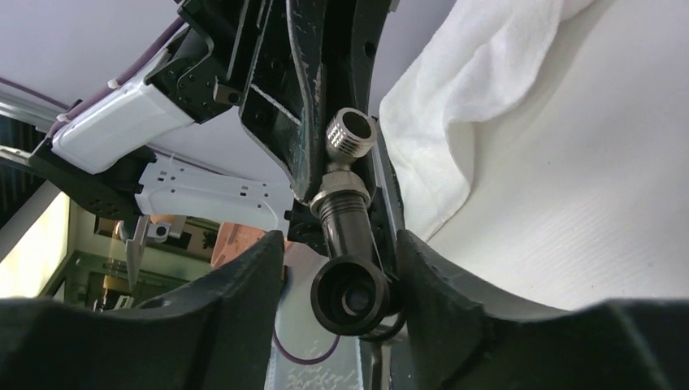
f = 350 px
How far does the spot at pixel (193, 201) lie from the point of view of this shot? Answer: approx. 444 millimeters
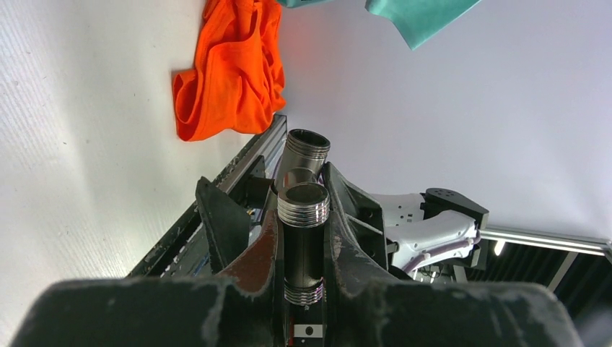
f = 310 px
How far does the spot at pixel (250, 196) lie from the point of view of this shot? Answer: approx. 605 millimeters
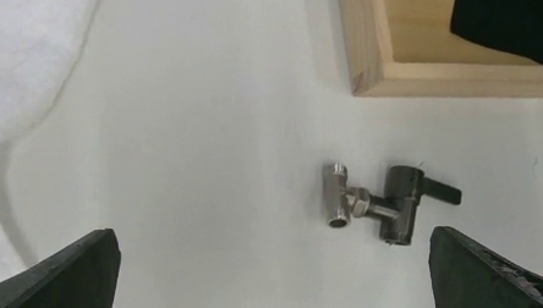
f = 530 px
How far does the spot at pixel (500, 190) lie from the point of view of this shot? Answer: approx. 506 millimeters
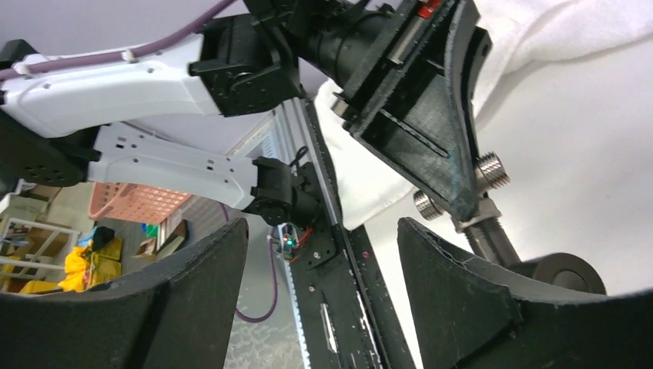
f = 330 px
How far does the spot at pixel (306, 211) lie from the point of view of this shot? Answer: approx. 546 millimeters
